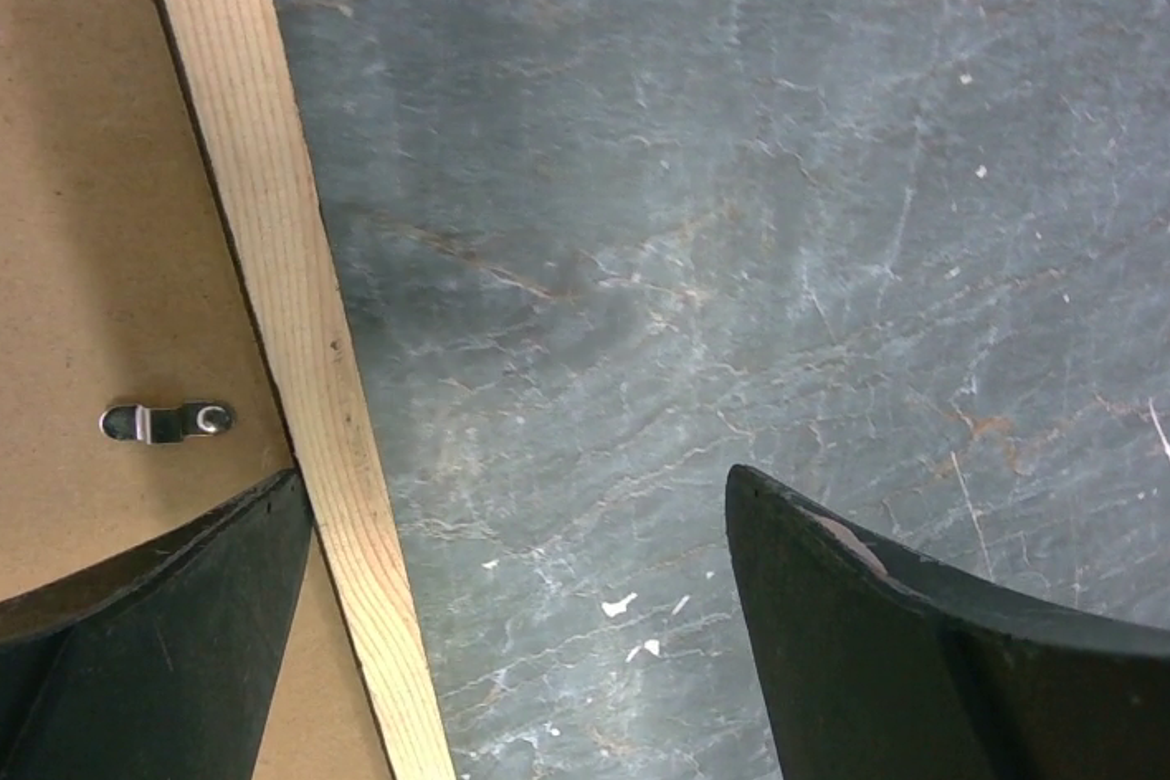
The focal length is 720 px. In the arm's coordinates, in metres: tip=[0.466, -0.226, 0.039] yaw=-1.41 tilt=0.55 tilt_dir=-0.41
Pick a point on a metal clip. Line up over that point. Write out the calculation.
Metal clip: at (131, 423)
Where the gripper would land: (482, 430)
Gap right in the picture: about -0.074 m
Gap up in the picture: about 0.015 m
Picture right, in the arm's axes = (cos(yaw), sin(yaw)) = (cos(-1.41), sin(-1.41)) = (0.160, -0.987)
Picture up, in the arm's axes = (-sin(yaw), cos(yaw)) = (0.987, 0.160)
Move = gap right * picture right + gap up * picture up = -0.074 * (0.160, -0.987) + 0.015 * (0.987, 0.160) = (0.003, 0.075) m
Target = tip + move = (0.466, -0.226) + (0.003, 0.075) = (0.469, -0.151) m
Length of the move = sqrt(0.003^2 + 0.075^2) = 0.075 m
Lined up already (within 0.02 m)? 0.075 >= 0.02, so no
